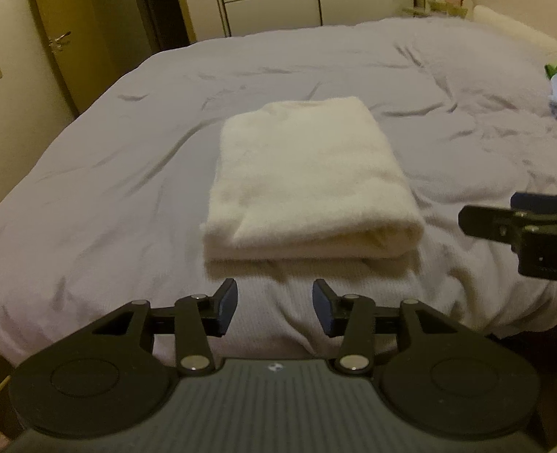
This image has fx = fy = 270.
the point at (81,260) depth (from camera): 32 cm
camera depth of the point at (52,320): 27 cm
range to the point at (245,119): 38 cm
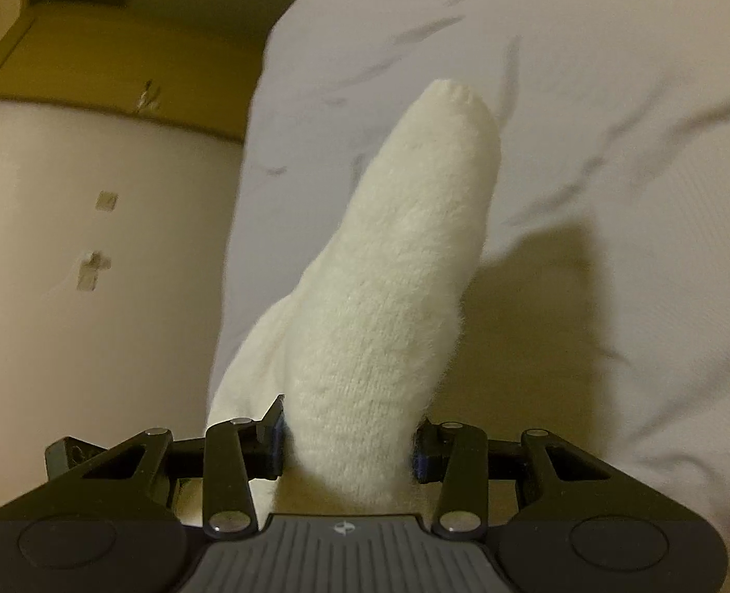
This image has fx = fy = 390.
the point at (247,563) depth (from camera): 5 cm
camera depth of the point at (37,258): 114 cm
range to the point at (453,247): 12 cm
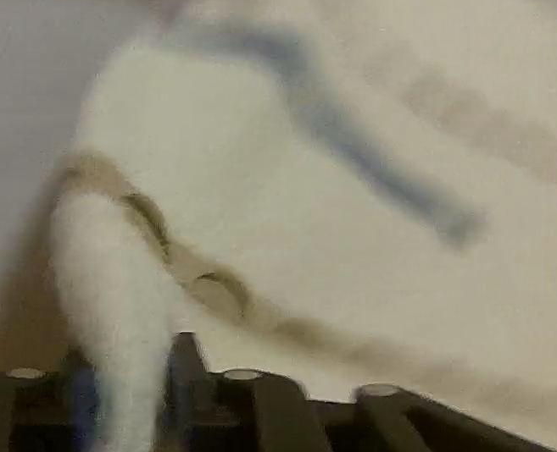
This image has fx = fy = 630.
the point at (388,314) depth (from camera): 28 cm
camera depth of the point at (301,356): 25 cm
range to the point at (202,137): 27 cm
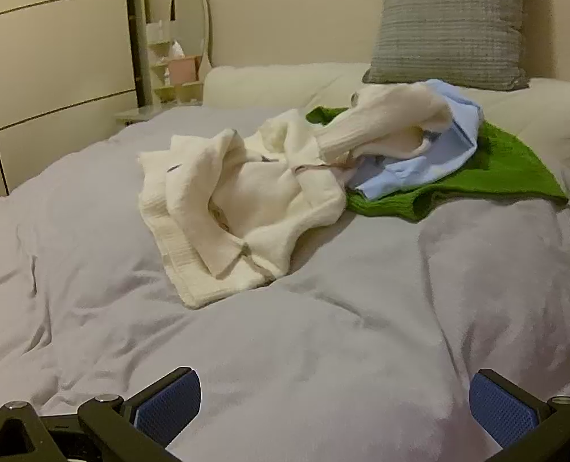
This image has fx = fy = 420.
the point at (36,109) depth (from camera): 186 cm
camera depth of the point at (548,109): 71 cm
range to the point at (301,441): 29 cm
